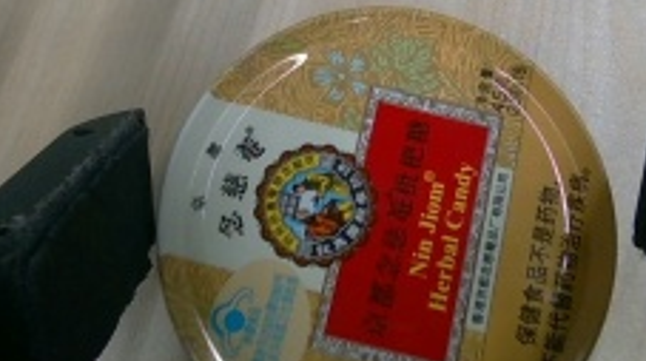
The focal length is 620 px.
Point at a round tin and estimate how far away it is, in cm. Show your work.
Pixel: (388, 243)
Endpoints: (160, 225), (613, 225)
Span in pixels = 613 - 160 = 453 px
Real span: about 6.9 cm
Distance = focal length * real span / span in pixels = 620 * 6.9 / 453 = 9.4 cm
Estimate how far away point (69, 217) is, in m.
0.068
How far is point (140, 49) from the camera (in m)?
0.124
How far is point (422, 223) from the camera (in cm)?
9.4
